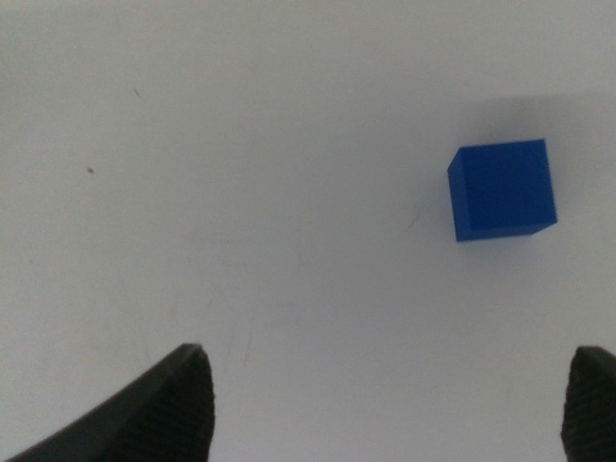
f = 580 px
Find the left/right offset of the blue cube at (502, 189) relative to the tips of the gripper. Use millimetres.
Right 72 millimetres

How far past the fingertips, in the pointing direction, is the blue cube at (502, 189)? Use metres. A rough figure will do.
0.21 metres

